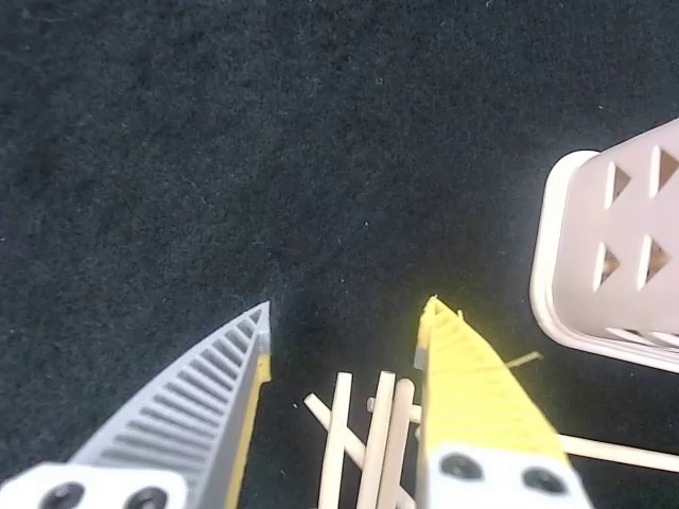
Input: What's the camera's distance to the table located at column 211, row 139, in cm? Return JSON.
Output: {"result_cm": 15.5}
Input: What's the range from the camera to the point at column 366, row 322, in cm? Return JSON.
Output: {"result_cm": 15.7}
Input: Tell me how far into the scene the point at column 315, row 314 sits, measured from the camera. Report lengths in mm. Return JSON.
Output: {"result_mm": 154}
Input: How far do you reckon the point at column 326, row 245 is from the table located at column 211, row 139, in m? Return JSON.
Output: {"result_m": 0.050}
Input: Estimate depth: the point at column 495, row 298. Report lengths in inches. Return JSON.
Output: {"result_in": 6.6}
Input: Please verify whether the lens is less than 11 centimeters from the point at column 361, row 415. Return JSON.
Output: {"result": false}
